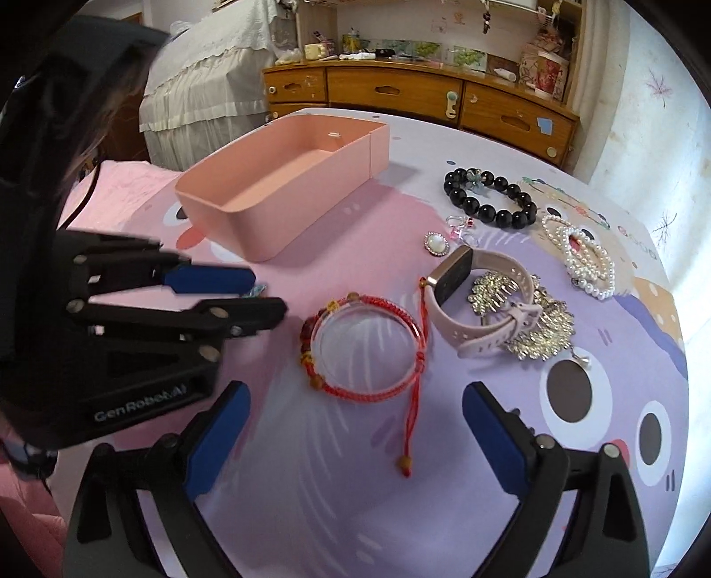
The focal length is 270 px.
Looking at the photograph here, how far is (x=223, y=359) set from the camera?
0.462ft

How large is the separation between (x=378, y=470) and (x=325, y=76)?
110.6 centimetres

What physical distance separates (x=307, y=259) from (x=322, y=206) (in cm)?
5.2

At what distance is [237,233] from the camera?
163 millimetres

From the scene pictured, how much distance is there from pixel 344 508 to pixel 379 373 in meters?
0.070

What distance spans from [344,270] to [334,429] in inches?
3.93

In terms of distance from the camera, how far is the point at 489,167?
26.9 centimetres

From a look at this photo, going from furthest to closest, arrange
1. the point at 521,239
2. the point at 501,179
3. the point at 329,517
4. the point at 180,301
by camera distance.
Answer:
1. the point at 501,179
2. the point at 521,239
3. the point at 180,301
4. the point at 329,517

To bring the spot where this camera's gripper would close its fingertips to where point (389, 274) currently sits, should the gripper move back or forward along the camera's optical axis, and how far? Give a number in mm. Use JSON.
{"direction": "forward", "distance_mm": 44}

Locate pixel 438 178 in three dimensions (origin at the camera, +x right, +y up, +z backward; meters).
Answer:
(0.082, 0.129, -0.245)

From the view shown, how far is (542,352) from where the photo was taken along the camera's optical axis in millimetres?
124

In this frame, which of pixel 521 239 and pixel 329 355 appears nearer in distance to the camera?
pixel 329 355

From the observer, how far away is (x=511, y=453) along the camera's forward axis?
0.067 metres

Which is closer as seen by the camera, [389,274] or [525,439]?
[525,439]

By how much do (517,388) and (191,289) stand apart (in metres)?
0.188

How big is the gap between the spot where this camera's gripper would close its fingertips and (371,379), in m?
0.008

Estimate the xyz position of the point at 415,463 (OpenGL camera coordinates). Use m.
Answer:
(0.027, -0.072, -0.109)

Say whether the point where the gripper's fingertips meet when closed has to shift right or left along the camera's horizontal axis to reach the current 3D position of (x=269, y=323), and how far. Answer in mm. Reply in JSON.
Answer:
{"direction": "left", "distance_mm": 48}

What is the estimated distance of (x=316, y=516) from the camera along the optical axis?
95 millimetres

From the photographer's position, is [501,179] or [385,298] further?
[501,179]

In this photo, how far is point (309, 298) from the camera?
16.4cm

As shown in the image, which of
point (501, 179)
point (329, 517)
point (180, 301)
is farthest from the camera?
point (501, 179)

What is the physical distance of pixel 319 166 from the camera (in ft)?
0.575

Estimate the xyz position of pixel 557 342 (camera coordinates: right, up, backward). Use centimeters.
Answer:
(11.6, -2.1, -12.5)

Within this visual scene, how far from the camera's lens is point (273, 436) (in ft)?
0.386

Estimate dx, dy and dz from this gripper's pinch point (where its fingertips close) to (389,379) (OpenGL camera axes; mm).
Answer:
(15, 0, -5)

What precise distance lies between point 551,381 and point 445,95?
0.841 metres
